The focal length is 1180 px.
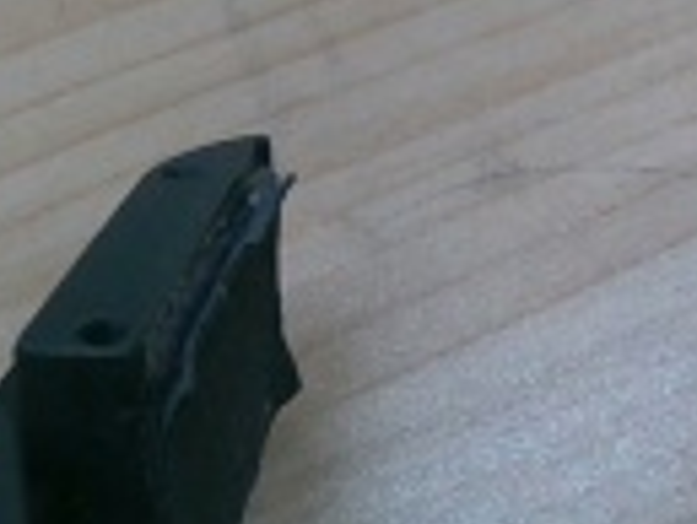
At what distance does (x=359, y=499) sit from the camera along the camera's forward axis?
0.376 ft

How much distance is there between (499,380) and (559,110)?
0.105 ft

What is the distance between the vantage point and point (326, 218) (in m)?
0.127

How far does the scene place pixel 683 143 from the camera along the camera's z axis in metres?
0.125

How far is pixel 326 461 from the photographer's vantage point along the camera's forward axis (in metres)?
0.116

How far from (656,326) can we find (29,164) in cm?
7.0

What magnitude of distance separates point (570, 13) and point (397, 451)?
0.055 m

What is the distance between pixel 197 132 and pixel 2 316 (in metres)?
0.028

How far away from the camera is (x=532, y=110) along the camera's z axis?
12.9 cm

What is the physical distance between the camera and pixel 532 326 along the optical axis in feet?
0.391

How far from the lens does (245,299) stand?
87 millimetres

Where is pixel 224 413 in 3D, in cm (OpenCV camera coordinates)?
(-0.8, 1.0, 8.3)

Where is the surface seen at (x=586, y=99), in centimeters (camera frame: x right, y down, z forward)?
(2.7, -1.8, 12.9)

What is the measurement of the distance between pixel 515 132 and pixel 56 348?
7.0 cm

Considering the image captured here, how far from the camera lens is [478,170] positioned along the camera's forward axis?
127 millimetres

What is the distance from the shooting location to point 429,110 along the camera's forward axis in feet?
0.428

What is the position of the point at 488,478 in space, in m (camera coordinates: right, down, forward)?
(0.014, 0.021, 0.114)
